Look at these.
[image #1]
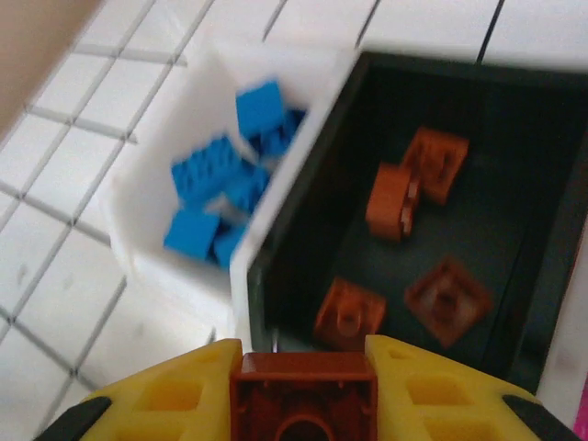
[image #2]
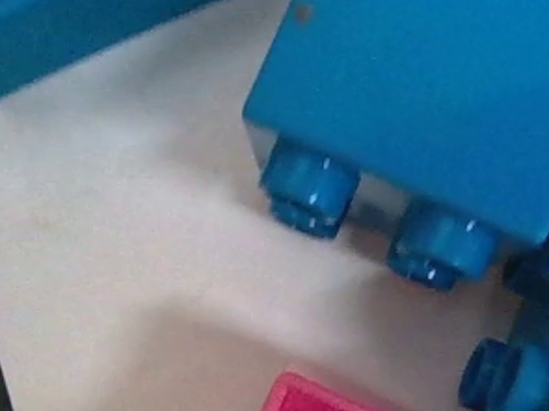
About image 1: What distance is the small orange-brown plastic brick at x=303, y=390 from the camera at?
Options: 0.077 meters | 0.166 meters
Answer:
0.077 meters
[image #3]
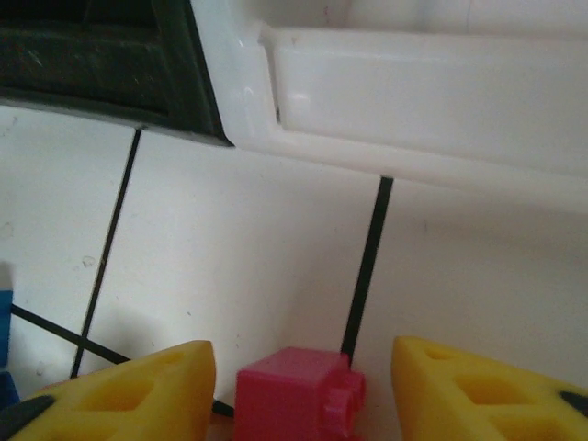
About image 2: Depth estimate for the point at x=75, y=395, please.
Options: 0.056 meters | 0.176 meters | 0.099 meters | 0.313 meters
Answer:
0.099 meters
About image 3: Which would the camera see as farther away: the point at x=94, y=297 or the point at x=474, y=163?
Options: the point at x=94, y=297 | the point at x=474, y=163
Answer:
the point at x=94, y=297
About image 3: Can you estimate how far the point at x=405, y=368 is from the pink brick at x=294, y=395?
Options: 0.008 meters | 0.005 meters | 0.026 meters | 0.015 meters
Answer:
0.026 meters
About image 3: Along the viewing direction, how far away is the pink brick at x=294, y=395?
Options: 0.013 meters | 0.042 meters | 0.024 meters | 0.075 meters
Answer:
0.075 meters
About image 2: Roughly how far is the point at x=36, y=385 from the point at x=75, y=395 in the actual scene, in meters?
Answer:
0.005 meters
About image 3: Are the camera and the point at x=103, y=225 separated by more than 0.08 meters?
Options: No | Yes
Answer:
Yes
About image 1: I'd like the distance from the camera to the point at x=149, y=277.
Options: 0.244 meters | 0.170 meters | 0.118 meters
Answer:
0.244 meters
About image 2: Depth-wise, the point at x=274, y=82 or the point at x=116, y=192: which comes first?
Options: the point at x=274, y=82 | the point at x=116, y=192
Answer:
the point at x=274, y=82
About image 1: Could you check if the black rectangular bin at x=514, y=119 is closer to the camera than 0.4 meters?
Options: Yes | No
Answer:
Yes
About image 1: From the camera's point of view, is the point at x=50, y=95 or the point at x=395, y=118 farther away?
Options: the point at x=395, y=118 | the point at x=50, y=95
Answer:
the point at x=50, y=95
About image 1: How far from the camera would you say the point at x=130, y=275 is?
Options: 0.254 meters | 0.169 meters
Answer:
0.254 meters
